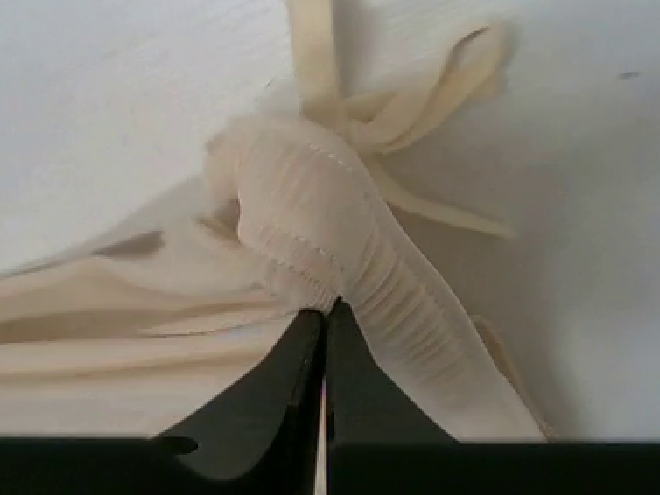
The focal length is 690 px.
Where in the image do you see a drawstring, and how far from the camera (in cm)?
(400, 111), 23.8 cm

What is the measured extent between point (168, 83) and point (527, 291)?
15.7 centimetres

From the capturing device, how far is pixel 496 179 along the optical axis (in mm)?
245

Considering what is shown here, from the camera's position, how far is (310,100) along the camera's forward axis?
24.3cm

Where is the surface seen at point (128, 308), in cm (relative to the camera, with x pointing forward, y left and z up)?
(28.7, 8.3, -2.5)

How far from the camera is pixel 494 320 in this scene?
27.2 cm

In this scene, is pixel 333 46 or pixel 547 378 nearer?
pixel 333 46

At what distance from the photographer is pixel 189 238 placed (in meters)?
0.272

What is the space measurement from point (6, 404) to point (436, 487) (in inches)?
13.06

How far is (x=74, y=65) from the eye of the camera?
0.847ft

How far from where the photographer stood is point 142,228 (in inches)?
11.19

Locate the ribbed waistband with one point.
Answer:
[356, 249]

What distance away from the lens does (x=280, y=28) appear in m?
0.237

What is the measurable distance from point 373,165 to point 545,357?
107mm

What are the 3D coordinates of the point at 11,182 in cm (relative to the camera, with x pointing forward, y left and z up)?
(28.8, 13.2, 2.7)

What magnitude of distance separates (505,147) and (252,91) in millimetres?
92

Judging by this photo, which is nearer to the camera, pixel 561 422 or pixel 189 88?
pixel 189 88

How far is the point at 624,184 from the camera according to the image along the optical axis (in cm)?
23.7

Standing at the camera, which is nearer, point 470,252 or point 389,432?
point 389,432
